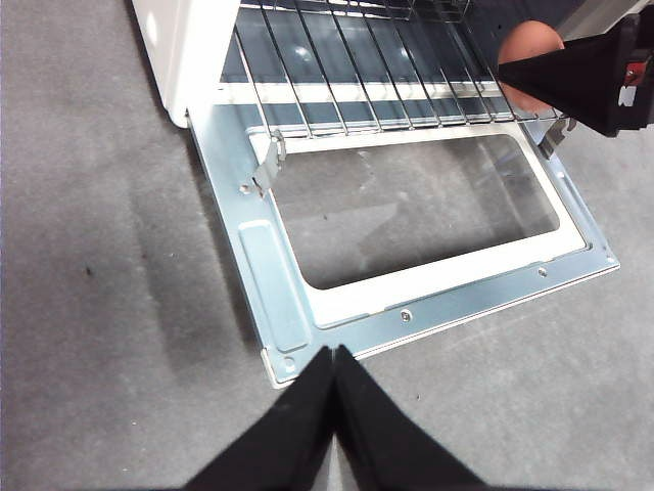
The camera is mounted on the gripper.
Question: How far does the hand have to reach forward to get level with the egg at <526, 52>?
(A) 9 in (B) 6 in
Answer: A

Question: Where do I need to move, side to side and up and down, to be pointing at the egg at <526, 52>?
(A) 5 in to the left, 3 in up (B) 5 in to the right, 3 in up (C) 5 in to the right, 3 in down (D) 5 in to the left, 3 in down
Answer: B

